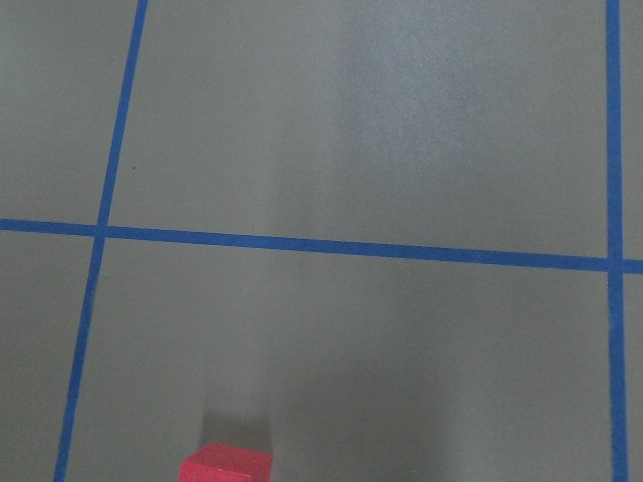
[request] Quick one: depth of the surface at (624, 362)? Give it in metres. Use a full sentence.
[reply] Looking through the camera, the surface at (624, 362) is about 0.341 m away.
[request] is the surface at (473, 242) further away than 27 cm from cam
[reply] yep
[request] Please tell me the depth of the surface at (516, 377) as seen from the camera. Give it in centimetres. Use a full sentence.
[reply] The surface at (516, 377) appears at a camera distance of 34.9 cm.
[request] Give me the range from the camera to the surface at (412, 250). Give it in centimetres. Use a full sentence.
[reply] Relative to the camera, the surface at (412, 250) sits at a depth of 36.9 cm.
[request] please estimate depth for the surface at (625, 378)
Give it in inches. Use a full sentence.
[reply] The surface at (625, 378) has a depth from the camera of 13.4 in.
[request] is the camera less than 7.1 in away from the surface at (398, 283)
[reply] nope
